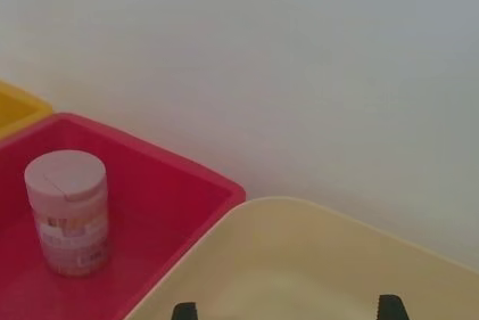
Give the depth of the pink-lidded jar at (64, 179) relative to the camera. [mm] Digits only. 285
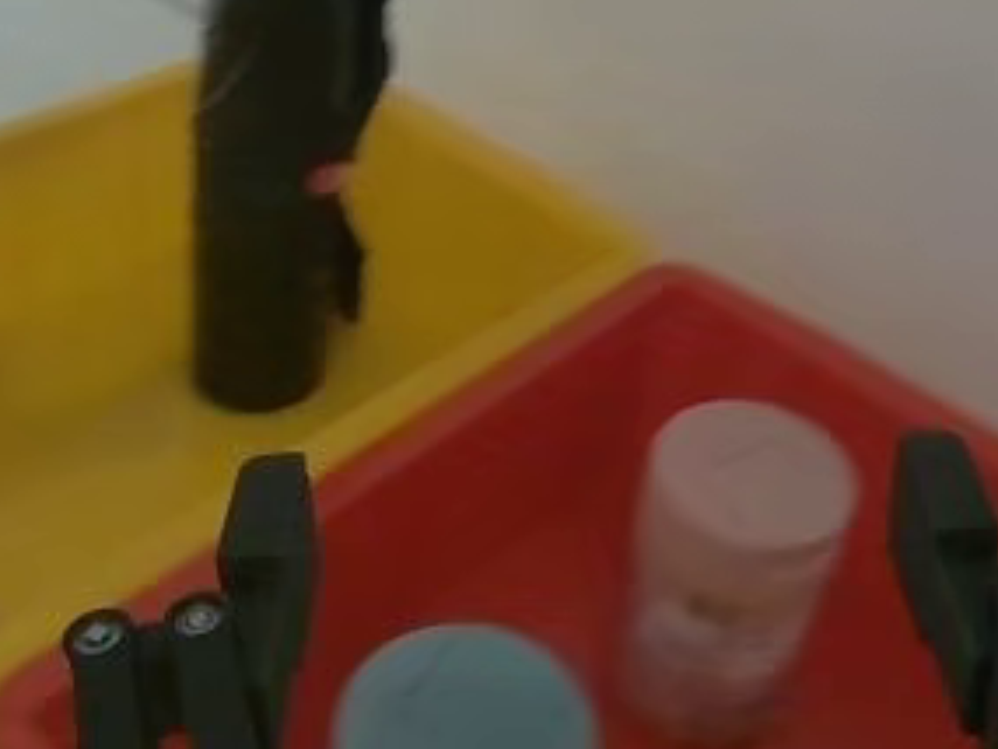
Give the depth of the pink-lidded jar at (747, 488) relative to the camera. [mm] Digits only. 327
